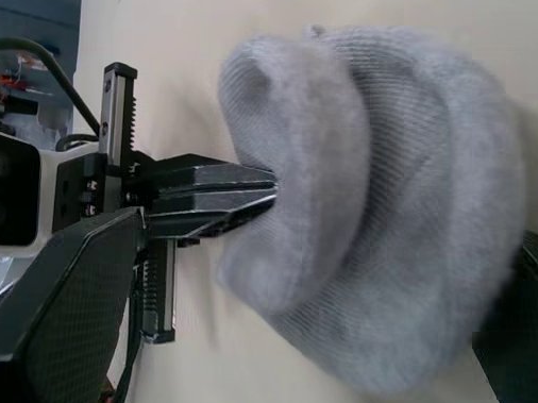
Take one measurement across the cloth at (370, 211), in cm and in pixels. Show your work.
True span ≈ 7.2 cm
Edge pixels: (370, 391), (372, 28)
Span in the image = √((372 − 370)² + (391 − 28)²) = 363 px
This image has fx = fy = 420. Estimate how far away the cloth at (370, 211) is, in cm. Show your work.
Distance = focal length × true span ÷ span in the image = 420 × 7.2 ÷ 363 = 8.3 cm
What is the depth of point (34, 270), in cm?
6.6
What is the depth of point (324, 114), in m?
0.08
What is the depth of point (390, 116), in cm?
8.3
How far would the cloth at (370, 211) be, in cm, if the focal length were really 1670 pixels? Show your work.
Distance = focal length × true span ÷ span in the image = 1670 × 7.2 ÷ 363 = 33.1 cm
